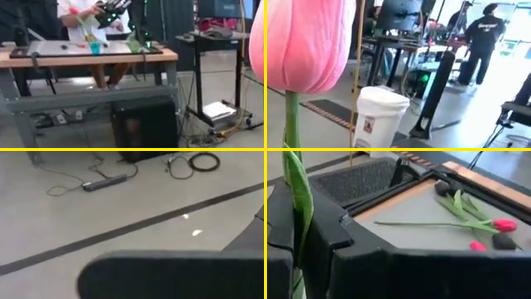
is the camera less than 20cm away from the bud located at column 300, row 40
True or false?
True

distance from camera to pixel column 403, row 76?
436cm

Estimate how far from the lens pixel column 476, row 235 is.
62cm

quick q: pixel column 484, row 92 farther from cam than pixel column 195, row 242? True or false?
True

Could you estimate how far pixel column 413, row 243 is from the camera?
59cm

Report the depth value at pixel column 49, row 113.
223cm

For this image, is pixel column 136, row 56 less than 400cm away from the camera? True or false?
True

